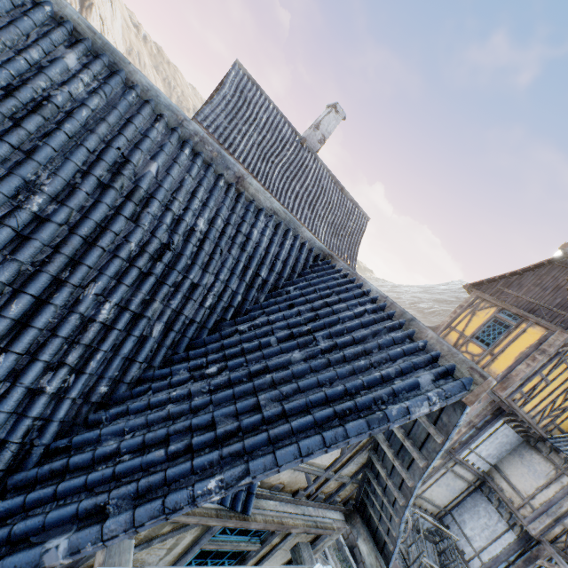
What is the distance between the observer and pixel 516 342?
1069 cm

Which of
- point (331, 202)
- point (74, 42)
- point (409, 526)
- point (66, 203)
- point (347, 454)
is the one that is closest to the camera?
point (66, 203)

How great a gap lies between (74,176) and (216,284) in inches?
71.1

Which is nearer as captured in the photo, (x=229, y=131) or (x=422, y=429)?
(x=422, y=429)

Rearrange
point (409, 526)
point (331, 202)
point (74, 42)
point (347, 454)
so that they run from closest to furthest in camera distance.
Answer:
point (74, 42)
point (347, 454)
point (409, 526)
point (331, 202)

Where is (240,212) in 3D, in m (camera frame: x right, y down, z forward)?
(-0.61, -1.02, 4.05)

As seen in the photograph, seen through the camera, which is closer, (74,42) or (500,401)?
(74,42)

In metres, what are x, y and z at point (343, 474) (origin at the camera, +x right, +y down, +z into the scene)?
(0.89, 2.84, 4.24)

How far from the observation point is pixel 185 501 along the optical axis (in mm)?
1962

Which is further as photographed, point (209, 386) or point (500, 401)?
point (500, 401)

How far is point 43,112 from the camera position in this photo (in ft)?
8.63

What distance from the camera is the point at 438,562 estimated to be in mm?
10672

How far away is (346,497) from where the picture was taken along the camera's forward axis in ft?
15.1

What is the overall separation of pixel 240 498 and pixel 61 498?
1953 mm

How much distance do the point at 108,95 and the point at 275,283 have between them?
2930 millimetres

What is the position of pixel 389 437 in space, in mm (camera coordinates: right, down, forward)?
(1376, 2015, 3717)

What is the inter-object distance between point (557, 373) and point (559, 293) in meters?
2.95

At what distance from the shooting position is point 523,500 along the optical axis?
11086mm

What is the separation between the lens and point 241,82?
11578 millimetres

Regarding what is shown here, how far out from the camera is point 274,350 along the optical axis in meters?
3.13

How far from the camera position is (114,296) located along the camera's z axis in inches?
113

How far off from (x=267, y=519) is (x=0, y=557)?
106 inches

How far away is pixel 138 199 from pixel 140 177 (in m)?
0.26
